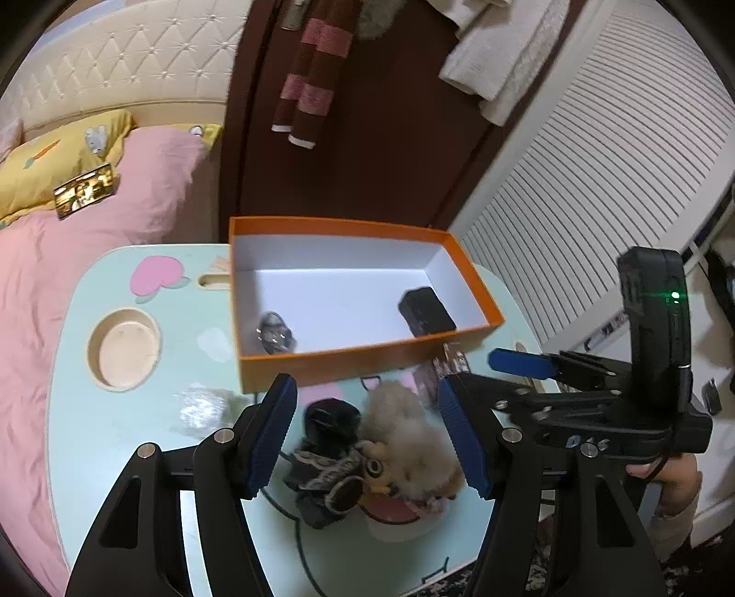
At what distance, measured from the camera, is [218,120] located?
549 millimetres

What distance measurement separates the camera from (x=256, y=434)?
0.074 m

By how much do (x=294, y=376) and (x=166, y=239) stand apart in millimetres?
419

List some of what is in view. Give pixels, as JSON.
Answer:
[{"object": "mint bench", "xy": [92, 413]}]

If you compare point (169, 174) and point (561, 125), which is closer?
point (169, 174)

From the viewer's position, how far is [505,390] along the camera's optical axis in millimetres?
144

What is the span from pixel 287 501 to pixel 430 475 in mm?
101

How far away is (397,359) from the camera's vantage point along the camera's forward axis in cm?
23.3

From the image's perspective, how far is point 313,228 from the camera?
0.247m

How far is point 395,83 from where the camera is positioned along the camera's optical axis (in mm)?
543

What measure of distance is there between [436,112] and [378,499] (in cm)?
82.7

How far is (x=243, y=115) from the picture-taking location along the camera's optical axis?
1.812 feet

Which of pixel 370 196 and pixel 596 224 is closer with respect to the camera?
pixel 596 224

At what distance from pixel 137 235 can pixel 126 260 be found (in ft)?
0.672

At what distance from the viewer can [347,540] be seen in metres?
0.149

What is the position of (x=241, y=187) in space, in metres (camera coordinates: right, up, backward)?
(-0.370, 0.361, -0.737)

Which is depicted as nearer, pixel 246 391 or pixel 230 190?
pixel 246 391

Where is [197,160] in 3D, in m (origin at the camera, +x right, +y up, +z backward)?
(-0.390, 0.344, -0.509)
